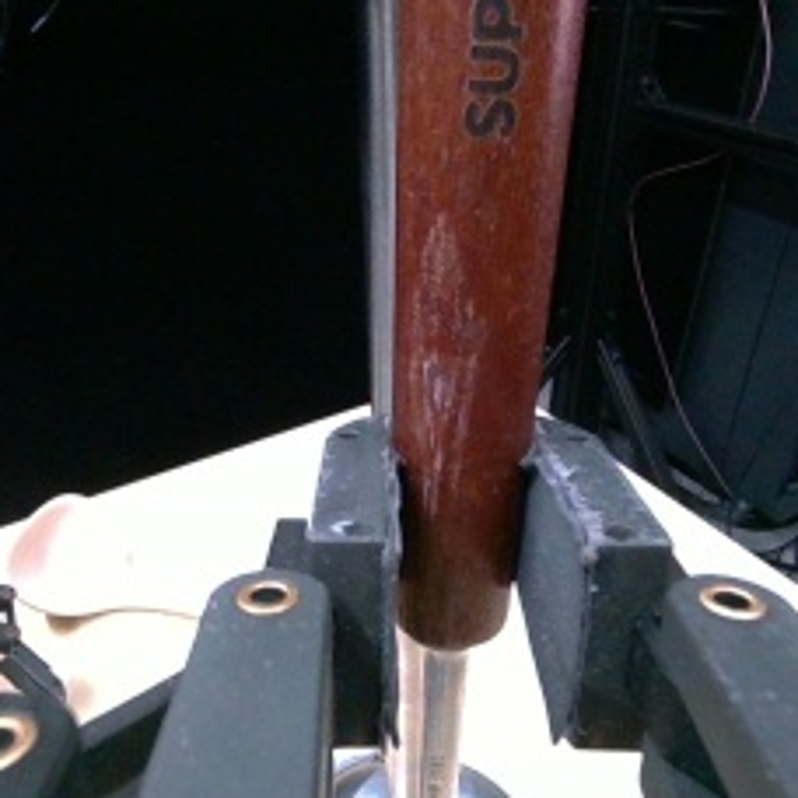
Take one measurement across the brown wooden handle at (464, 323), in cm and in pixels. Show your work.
True span ≈ 1.6 cm
Endpoints: (396, 322), (543, 326)
Span in pixels = sqrt((543 - 396)^2 + (326 - 322)^2) = 147 px
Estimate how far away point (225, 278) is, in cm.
119.4
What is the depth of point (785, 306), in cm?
127.4
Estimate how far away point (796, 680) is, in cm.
5.8
